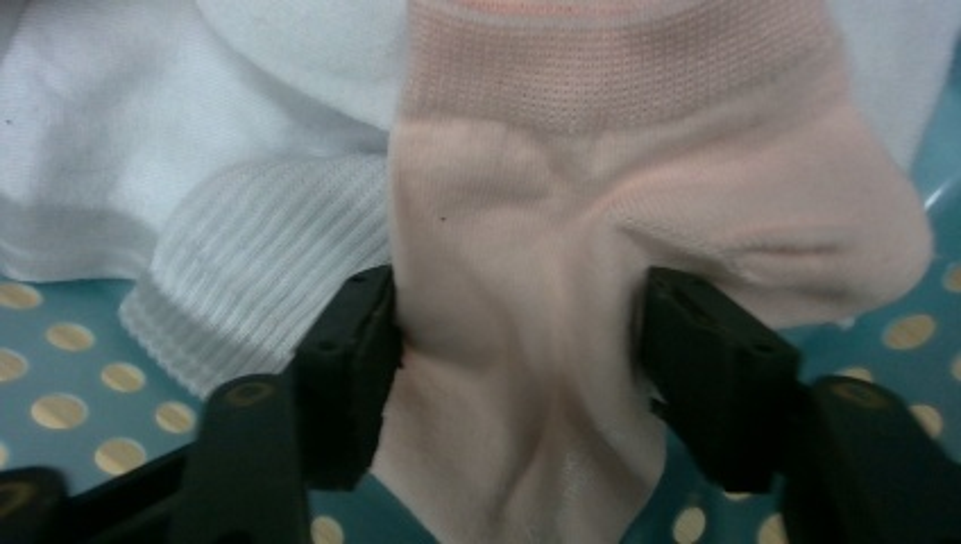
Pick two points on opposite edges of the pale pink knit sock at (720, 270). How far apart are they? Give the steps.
True size ≈ 8.5 cm
Endpoints: (397, 270), (921, 270)
Apparent size = 921 − 397 = 524 px
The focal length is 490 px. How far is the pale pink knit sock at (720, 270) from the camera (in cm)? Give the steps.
Depth = focal length × true size ÷ apparent size = 490 × 8.5 ÷ 524 = 7.9 cm
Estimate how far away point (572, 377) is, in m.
0.091
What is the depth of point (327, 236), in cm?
10.6
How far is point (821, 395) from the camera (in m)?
0.062
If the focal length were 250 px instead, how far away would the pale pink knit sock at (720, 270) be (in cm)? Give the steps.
Depth = focal length × true size ÷ apparent size = 250 × 8.5 ÷ 524 = 4.1 cm
